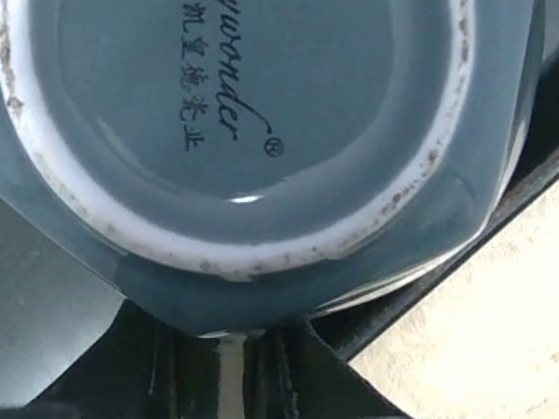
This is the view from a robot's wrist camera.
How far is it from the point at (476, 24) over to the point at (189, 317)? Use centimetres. 4.9 cm
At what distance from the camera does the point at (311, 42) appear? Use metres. 0.084 m
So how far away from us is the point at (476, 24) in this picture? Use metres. 0.083 m
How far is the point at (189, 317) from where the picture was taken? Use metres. 0.091 m
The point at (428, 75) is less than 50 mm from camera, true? nope
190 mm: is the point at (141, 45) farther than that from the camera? nope
